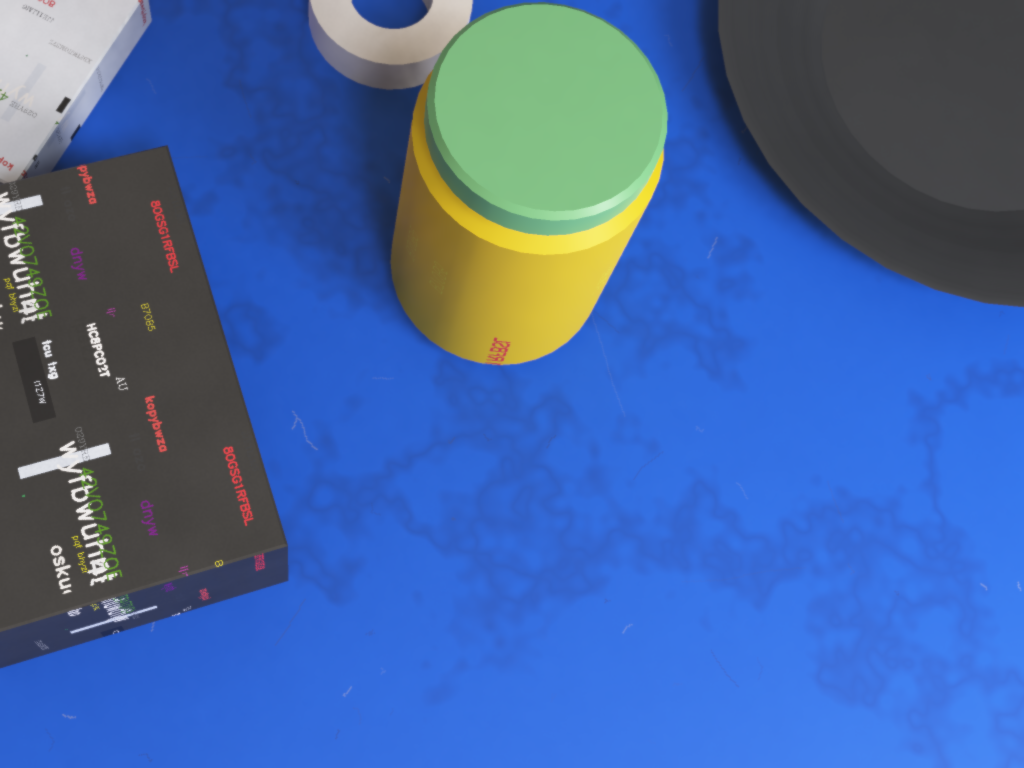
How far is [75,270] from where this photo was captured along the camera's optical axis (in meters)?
0.488

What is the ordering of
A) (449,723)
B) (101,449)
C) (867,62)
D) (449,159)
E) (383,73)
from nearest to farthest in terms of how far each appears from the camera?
(449,159) → (101,449) → (449,723) → (383,73) → (867,62)

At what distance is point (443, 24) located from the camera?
580 millimetres

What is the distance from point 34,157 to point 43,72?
0.033 meters

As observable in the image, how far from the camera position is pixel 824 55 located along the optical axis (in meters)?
0.616

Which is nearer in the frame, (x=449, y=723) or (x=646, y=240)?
(x=449, y=723)

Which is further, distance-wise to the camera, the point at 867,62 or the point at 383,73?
the point at 867,62

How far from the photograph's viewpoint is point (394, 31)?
1.889 ft

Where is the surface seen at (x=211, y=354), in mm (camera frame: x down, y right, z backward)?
(-9, -95, -486)

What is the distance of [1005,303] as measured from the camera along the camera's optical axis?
1.874 ft

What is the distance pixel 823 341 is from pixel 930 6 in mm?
157

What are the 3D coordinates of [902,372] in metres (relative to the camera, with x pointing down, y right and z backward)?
(-0.004, 0.148, -0.582)

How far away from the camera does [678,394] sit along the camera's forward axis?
1.860 ft

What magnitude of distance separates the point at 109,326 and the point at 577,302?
0.151 metres

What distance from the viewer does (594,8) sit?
613 millimetres

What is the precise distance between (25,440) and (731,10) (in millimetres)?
311

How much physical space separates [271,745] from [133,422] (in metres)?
0.119

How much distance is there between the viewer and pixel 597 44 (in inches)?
18.09

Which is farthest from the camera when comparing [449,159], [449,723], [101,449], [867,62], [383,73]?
[867,62]

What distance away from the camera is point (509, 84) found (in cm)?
45.1

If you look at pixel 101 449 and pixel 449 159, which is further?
pixel 101 449

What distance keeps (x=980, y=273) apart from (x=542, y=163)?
21.6 centimetres

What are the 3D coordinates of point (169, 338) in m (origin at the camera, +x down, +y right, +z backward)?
(-0.014, -0.108, -0.486)
